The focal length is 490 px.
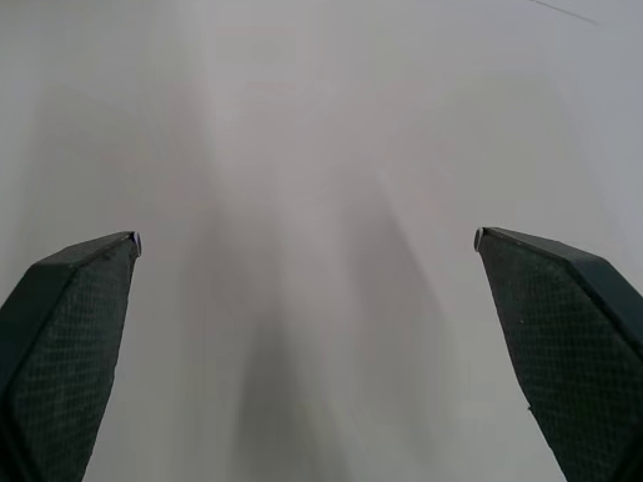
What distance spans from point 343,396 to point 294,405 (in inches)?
0.48

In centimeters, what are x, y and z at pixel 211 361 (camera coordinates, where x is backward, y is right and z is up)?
(-12.0, -2.7, -2.9)

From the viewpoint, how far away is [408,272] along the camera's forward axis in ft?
0.46

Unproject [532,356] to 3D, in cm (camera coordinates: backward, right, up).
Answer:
(-8.3, 3.4, -1.9)

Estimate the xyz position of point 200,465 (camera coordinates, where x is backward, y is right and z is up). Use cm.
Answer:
(-10.6, -2.6, -4.8)

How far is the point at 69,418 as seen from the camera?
2.64 inches

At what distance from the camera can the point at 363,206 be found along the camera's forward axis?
152mm

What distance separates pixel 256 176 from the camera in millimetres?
151

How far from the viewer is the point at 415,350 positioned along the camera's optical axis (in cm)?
12.7

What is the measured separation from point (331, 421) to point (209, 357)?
33mm

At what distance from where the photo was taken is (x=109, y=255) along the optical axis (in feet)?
0.27

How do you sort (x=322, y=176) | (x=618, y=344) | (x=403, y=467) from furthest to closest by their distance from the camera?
(x=322, y=176) > (x=403, y=467) > (x=618, y=344)

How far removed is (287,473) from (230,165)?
0.286ft

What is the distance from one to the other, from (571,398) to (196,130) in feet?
0.41

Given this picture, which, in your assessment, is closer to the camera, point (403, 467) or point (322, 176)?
point (403, 467)

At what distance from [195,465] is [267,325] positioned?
0.120 ft

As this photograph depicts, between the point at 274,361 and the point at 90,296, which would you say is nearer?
the point at 90,296

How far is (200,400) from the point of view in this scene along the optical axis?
114 millimetres

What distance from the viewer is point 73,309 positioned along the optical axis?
0.222 feet

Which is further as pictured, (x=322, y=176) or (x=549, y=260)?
(x=322, y=176)

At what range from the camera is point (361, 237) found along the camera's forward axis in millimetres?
146

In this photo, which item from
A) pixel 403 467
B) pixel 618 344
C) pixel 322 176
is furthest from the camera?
pixel 322 176
